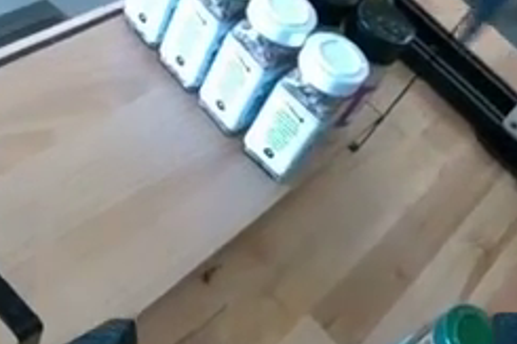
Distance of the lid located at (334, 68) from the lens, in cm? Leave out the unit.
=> 43.0
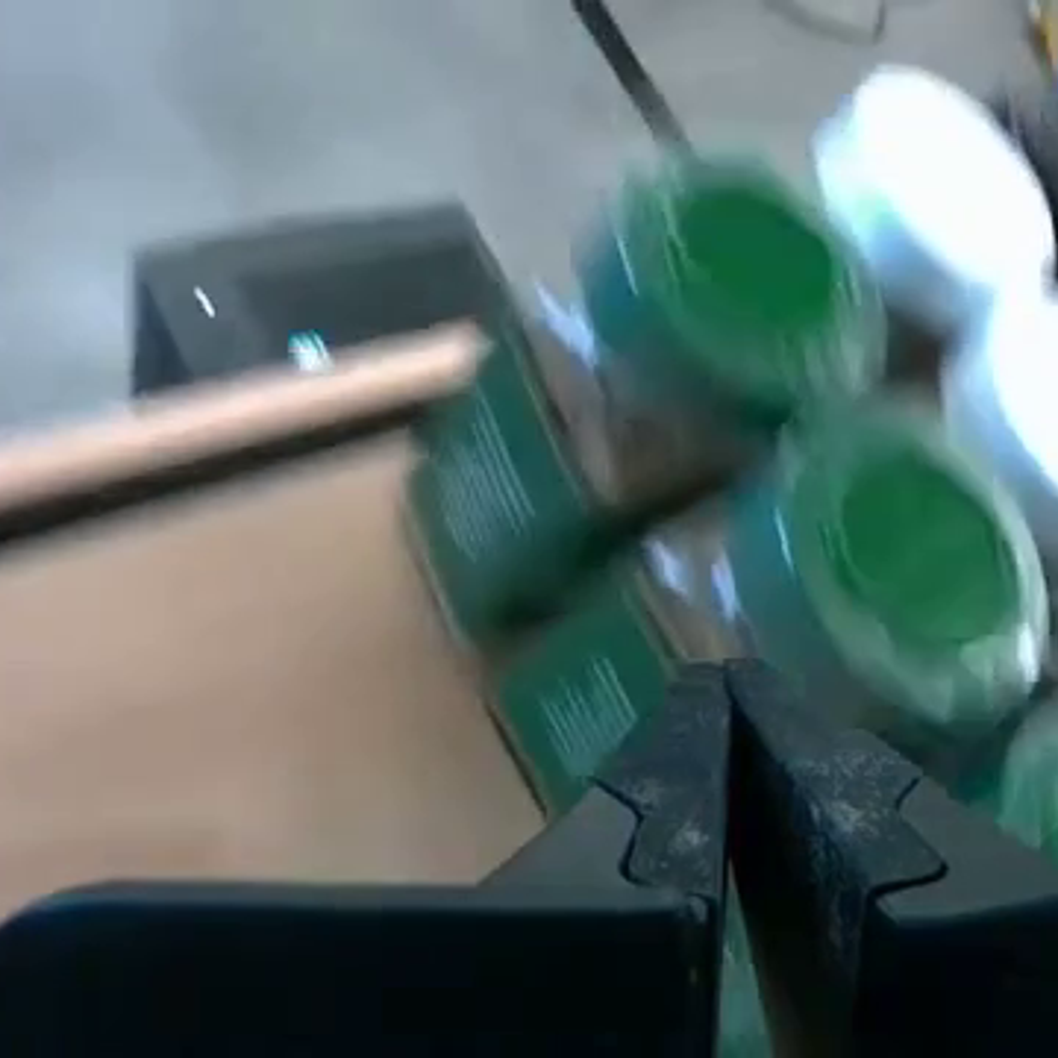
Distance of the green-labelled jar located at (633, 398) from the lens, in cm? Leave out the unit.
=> 13.2
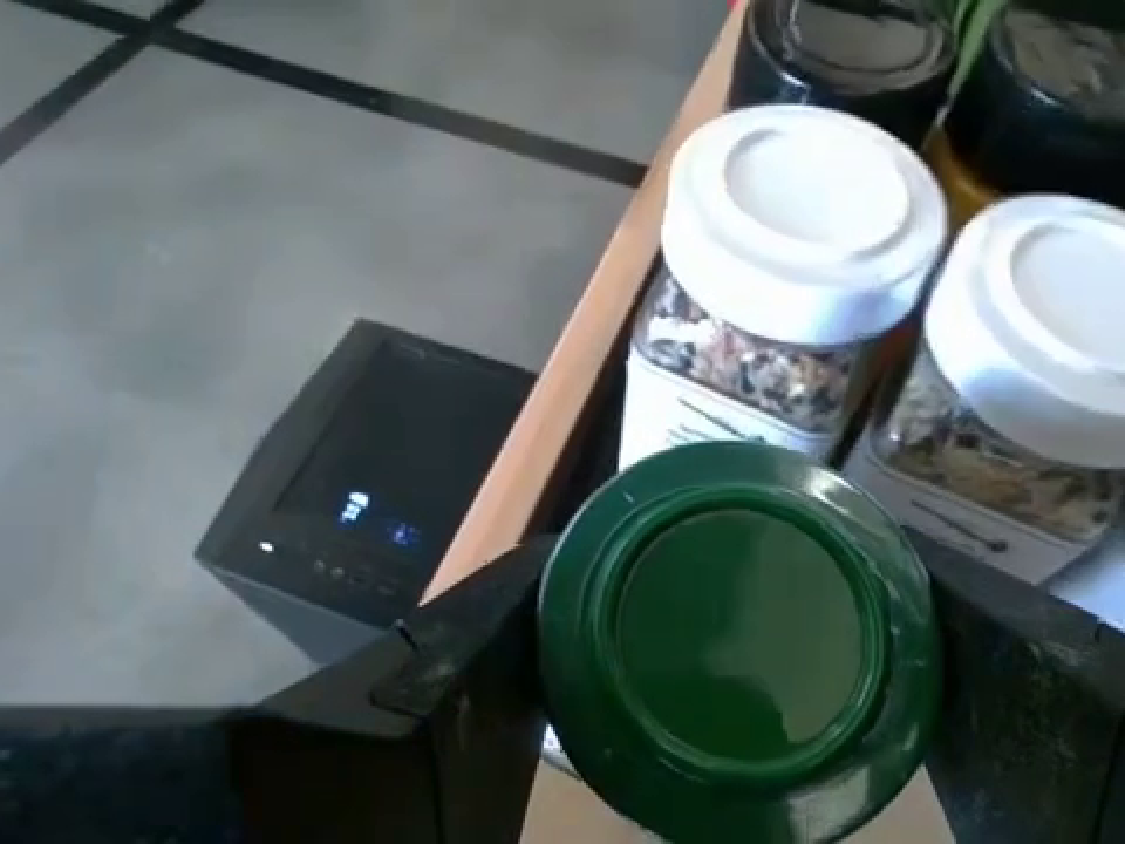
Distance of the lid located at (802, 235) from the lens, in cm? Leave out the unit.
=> 11.6
